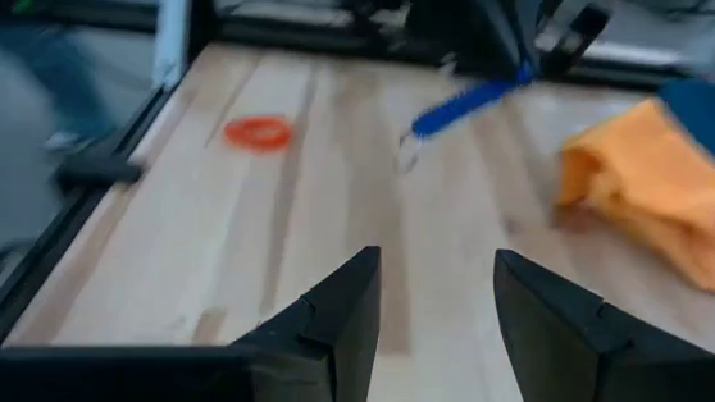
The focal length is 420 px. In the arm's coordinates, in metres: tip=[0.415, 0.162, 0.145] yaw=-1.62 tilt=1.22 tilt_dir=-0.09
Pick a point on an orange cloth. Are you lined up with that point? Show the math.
Orange cloth: pixel (643, 174)
Going straight down, the gripper lands: below the picture
Gap right in the picture ~ 0.211 m
Gap up in the picture ~ 0.207 m
Picture right, in the arm's axes = (cos(yaw), sin(yaw)) = (cos(-1.62), sin(-1.62)) = (-0.049, -0.999)
Picture up, in the arm's axes = (-sin(yaw), cos(yaw)) = (0.999, -0.049)
Move = gap right * picture right + gap up * picture up = 0.211 * (-0.049, -0.999) + 0.207 * (0.999, -0.049) = (0.196, -0.221) m
Target = tip + move = (0.415, 0.162) + (0.196, -0.221) = (0.611, -0.059) m
Distance to move = sqrt(0.196**2 + (-0.221)**2) = 0.295 m
Lined up (within 0.02 m)? 0.295 >= 0.02, so no
